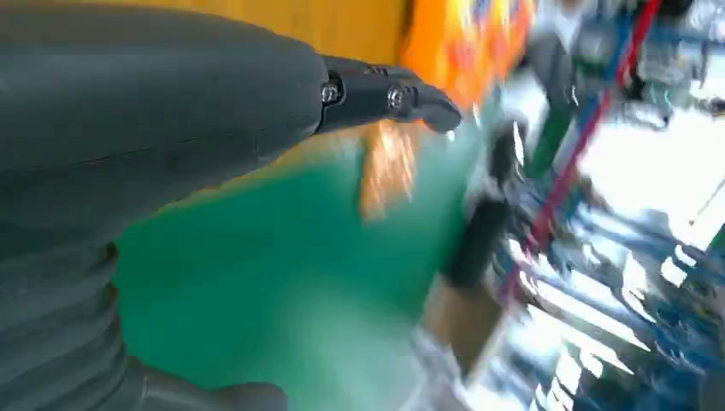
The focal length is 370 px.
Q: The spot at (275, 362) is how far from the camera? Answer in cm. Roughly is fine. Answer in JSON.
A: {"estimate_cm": 44}
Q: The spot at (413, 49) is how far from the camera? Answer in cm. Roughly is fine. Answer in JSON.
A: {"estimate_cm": 34}
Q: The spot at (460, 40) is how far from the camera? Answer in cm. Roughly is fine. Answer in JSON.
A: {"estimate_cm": 34}
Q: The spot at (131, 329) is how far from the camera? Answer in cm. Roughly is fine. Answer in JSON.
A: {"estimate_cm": 26}
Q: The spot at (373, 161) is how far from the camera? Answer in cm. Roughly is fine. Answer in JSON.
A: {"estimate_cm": 40}
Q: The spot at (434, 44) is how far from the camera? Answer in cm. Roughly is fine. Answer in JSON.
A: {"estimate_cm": 32}
